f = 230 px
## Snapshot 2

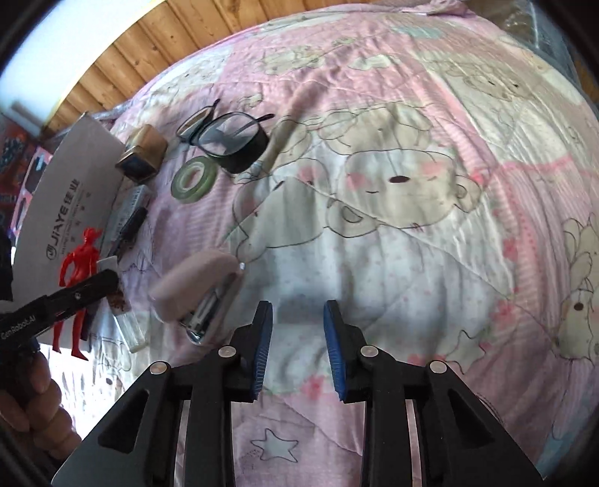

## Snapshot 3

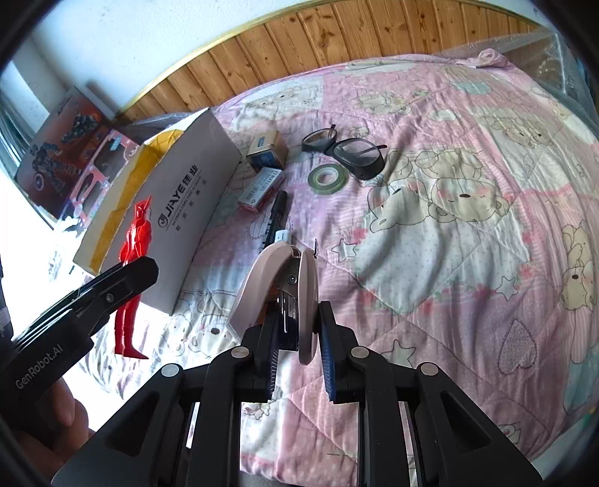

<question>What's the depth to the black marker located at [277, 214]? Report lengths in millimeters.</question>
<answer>282</answer>
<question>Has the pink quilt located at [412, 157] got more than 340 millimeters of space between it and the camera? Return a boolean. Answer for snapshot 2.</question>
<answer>false</answer>
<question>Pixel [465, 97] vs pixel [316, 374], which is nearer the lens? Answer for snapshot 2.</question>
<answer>pixel [316, 374]</answer>
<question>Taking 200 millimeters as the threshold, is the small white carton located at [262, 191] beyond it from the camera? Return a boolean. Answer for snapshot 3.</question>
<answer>true</answer>
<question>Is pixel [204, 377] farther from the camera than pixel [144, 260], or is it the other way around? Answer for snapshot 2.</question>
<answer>pixel [144, 260]</answer>
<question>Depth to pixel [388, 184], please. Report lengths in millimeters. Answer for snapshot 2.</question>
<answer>140</answer>
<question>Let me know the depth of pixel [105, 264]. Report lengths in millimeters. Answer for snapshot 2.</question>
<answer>136</answer>
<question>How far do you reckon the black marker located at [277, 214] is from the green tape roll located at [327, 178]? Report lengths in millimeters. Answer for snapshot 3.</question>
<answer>80</answer>
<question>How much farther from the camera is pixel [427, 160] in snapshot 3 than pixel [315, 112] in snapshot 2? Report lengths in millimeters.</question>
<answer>65</answer>
